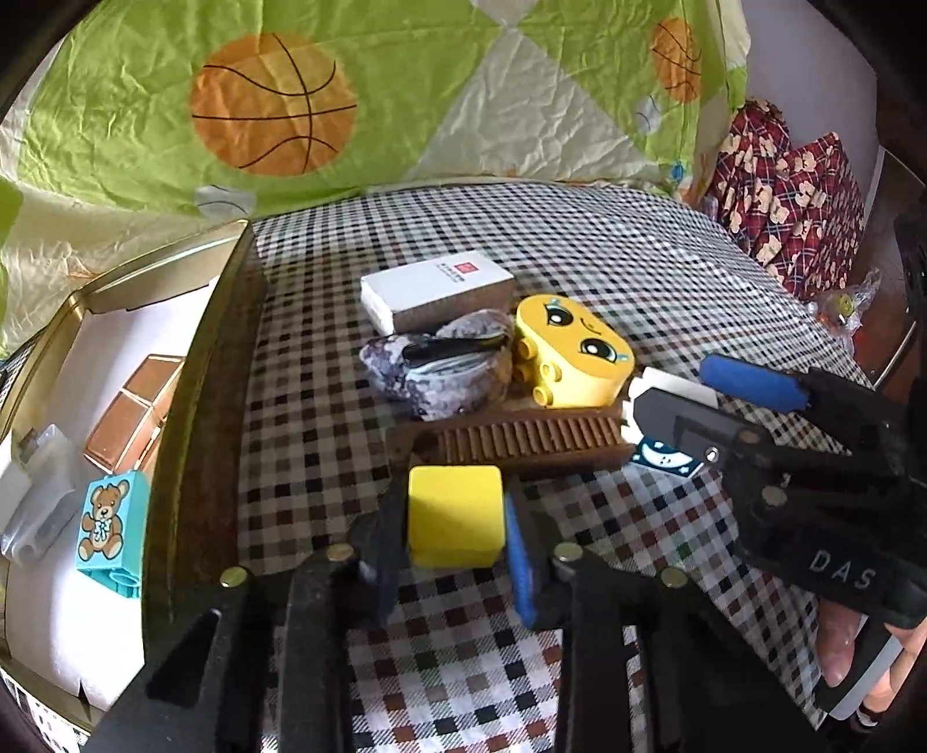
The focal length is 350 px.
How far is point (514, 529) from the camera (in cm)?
8.9
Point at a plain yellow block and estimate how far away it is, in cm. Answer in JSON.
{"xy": [455, 503], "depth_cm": 10.2}
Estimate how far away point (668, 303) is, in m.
0.231
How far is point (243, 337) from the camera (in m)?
0.162
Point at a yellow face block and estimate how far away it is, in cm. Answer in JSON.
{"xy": [577, 362], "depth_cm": 13.7}
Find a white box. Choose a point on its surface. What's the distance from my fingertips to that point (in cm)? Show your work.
Where the fingertips would meet: at (452, 488), depth ≈ 13.1 cm
White box: at (420, 296), depth ≈ 17.1 cm
Ahead = object depth - fingertip depth = 17.1 - 13.1 = 4.0 cm
Right of the fingertips ≈ -1.6 cm
Down from the fingertips ≈ -8.4 cm
Straight-line distance = √(ahead² + right² + down²) = √(4.0² + (-1.6)² + (-8.4)²) = 9.4 cm
